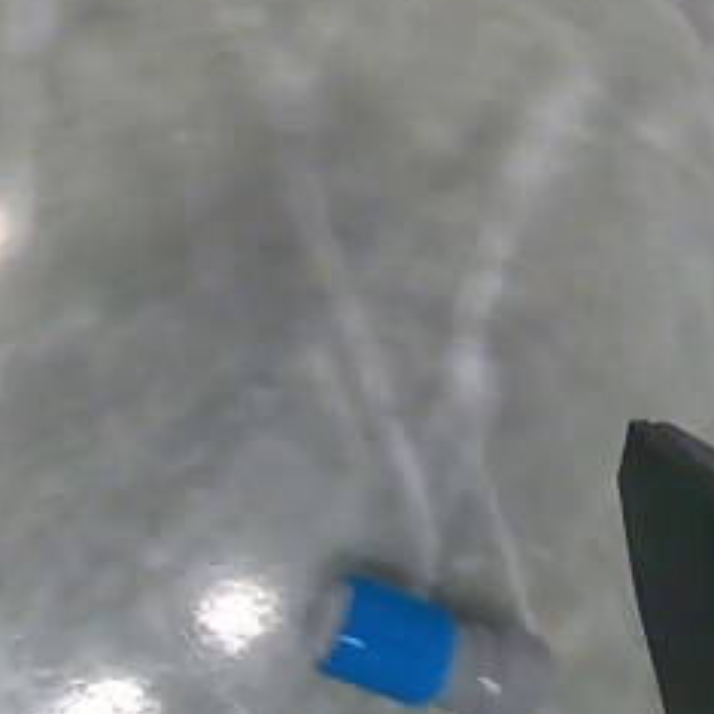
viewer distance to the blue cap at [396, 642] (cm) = 31
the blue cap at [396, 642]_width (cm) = 3
